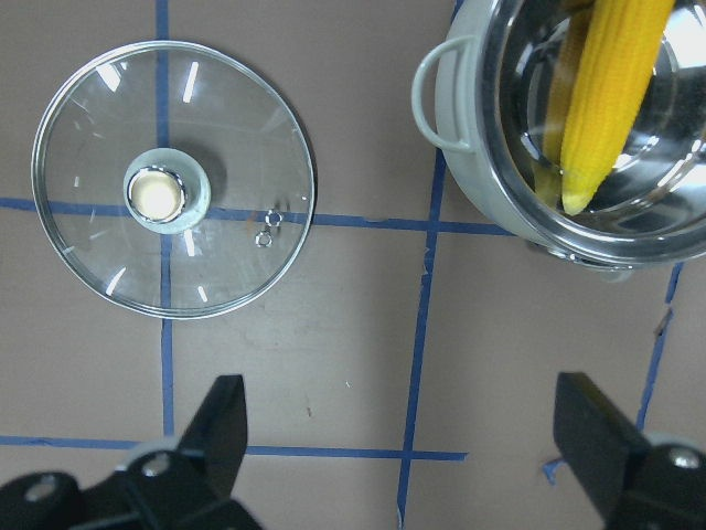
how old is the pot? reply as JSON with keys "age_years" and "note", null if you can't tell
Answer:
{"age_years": null, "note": "The pot's age can't be told from the photo."}
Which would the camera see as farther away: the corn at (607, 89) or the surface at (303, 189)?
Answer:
the surface at (303, 189)
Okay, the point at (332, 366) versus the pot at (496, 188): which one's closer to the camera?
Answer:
the pot
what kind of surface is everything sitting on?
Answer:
A flat, dull greyish-tan surface marked with blue lines that look like tape.
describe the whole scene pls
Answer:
A round glass lid with a knob in the middle lies at the upper left, and a pot with a pale outside and shiny metal inside sits at the upper right with a yellow ear of corn in it. Blue lines form a rough grid on the surface below. Two dark gripper fingers reach in from the bottom corners.
